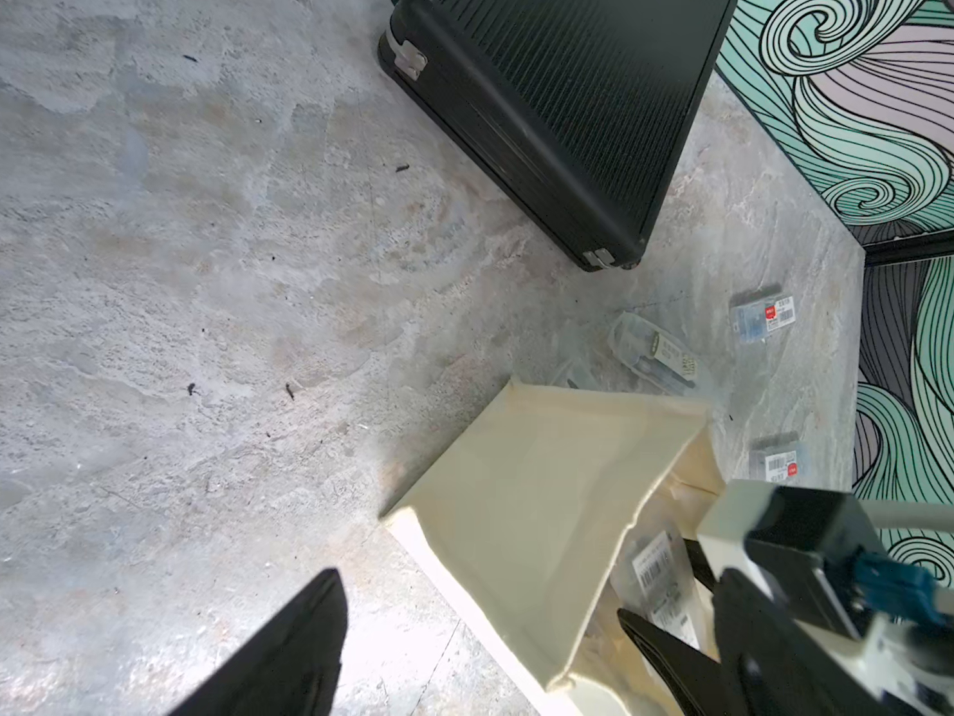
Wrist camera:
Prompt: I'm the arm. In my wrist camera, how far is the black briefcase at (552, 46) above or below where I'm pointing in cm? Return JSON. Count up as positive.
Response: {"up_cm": 11.9}

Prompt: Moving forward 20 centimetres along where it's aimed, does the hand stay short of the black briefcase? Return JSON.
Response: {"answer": true}

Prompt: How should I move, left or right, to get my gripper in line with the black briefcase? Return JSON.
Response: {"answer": "right"}

